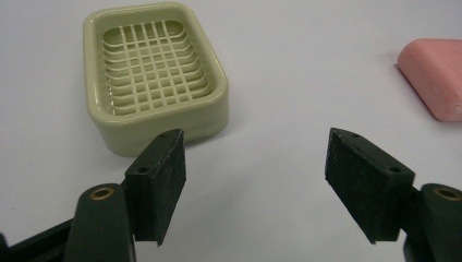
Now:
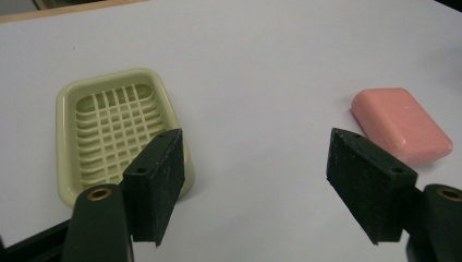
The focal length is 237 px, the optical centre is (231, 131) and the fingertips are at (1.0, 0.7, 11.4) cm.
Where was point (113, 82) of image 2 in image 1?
[142, 15]
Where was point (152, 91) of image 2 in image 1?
[183, 29]
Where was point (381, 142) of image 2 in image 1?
[437, 93]
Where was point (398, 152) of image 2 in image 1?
[458, 101]
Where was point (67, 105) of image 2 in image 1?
[93, 35]
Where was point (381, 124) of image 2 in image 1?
[436, 73]
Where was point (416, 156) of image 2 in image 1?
out of view
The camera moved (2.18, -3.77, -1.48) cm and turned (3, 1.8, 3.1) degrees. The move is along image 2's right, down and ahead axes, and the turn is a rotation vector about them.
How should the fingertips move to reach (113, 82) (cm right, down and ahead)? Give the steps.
In image 1: (142, 15)
Lens distortion: small
Corrected for the turn = (142, 15) rotated by (-3, -1.8, -3.1) degrees = (130, 34)
Disparity in y = 34 − 82 = -48 px
Pixels from centre = 34 − 131 = -97 px
Depth = (focal length × move down − pixels from centre × move ahead) / disparity = (237 × (-3.77) − (-97) × (-1.48)) / (-48) = (-893.49 − 143.56) / (-48) = -1037.05 / (-48) = 21.6 cm
Right of the camera = (x − centre x) × depth / focal length = (113 − 231) × 21.6 / 237 = -10.8 cm
Down from the camera = (y − centre y) × depth / focal length = (82 − 131) × 21.6 / 237 = -4.5 cm
From the fingertips = (right, down, depth) − fingertips = (-10.8, -4.5, 21.6) − (1.0, 0.7, 11.4) = (-11.8, -5.2, 10.2) cm
If I closed now, would that point be between the fingertips? no
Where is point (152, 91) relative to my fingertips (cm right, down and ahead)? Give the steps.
In image 1: (183, 29)
Lens distortion: small
Corrected for the turn = (183, 29) rotated by (-3, -1.8, -3.1) degrees = (171, 46)
Disparity in y = 46 − 91 = -45 px
Pixels from centre = 46 − 131 = -85 px
Depth = (focal length × move down − pixels from centre × move ahead) / disparity = (237 × (-3.77) − (-85) × (-1.48)) / (-45) = (-893.49 − 125.8) / (-45) = -1019.29 / (-45) = 22.7 cm
Right of the camera = (x − centre x) × depth / focal length = (152 − 231) × 22.7 / 237 = -7.6 cm
Down from the camera = (y − centre y) × depth / focal length = (91 − 131) × 22.7 / 237 = -3.8 cm
From the fingertips = (right, down, depth) − fingertips = (-7.6, -3.8, 22.7) − (1.0, 0.7, 11.4) = (-8.6, -4.5, 11.3) cm
If I closed now, would that point be between the fingertips? no
